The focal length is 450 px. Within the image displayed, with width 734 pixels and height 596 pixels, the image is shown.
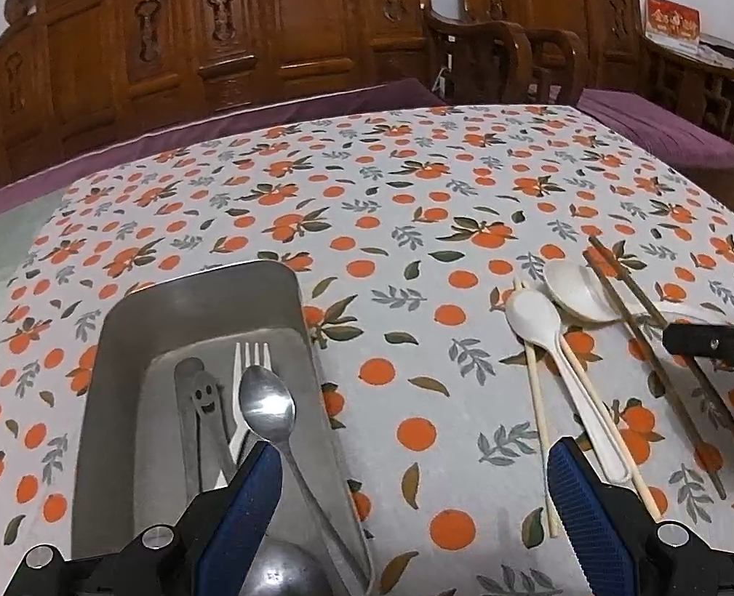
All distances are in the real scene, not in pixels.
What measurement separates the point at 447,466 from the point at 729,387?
8.11 inches

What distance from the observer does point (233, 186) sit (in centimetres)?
47.9

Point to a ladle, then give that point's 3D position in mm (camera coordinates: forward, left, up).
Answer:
(283, 593), at (158, 39, -123)

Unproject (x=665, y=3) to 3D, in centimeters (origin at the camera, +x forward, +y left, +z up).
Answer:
(113.1, -107.2, 116.0)

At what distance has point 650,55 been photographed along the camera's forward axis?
1175mm

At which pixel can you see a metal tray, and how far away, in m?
[126, 346], 0.253 m

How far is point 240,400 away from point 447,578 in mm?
141

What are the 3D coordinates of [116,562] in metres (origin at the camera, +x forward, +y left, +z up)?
(0.064, 0.049, -0.048)

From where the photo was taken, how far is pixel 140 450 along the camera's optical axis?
0.227m

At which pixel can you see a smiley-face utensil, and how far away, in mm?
(203,400), 250 mm

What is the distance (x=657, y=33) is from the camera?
1193 mm

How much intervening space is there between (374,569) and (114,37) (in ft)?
4.654

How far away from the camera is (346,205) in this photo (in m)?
0.423

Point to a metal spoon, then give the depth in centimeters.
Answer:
[268, 404], 22.9 centimeters

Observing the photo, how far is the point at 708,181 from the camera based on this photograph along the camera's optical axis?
0.882 meters

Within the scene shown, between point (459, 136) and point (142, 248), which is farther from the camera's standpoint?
point (459, 136)

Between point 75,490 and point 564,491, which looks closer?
point 564,491

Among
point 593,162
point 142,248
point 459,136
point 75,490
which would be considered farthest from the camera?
point 459,136

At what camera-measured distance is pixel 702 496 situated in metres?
0.174

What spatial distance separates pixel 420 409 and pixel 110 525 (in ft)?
0.580

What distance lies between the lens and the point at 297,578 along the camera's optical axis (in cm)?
16.3
